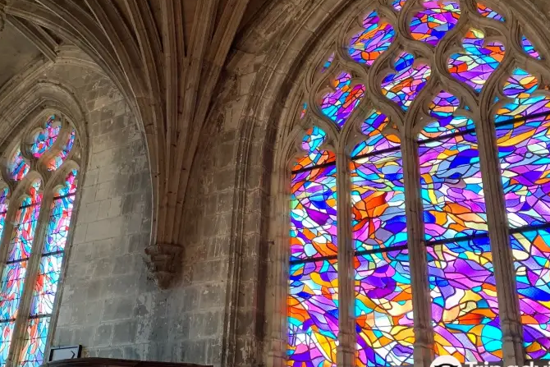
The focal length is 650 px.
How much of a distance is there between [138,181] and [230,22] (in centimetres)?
224

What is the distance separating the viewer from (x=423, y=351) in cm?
540

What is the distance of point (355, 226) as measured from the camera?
640cm

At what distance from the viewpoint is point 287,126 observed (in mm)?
7415

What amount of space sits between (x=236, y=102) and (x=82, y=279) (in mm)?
2806

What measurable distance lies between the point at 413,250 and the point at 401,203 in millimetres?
576

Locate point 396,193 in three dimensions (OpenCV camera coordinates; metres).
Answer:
(1.17, 0.09, 6.31)

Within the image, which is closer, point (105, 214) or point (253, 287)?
point (253, 287)

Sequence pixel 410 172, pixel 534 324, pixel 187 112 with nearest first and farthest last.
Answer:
1. pixel 534 324
2. pixel 410 172
3. pixel 187 112

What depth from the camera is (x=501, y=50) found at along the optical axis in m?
6.40

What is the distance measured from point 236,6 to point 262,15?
1.23 ft

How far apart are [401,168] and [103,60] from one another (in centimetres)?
411

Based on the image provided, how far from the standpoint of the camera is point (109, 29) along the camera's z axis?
786cm

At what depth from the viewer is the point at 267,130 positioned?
290 inches

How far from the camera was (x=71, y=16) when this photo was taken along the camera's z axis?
8192mm

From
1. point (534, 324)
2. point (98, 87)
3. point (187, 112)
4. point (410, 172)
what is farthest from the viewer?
point (98, 87)

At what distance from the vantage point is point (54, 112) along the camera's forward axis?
9.89 meters

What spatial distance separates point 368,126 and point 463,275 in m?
1.96

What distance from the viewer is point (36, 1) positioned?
8.39m

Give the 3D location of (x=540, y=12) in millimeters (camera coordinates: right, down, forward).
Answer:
(2446, -1576, 6037)

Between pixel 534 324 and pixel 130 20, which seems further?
pixel 130 20

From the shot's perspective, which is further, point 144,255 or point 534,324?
point 144,255

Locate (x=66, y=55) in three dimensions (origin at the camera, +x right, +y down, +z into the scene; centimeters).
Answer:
(-319, -196, 974)
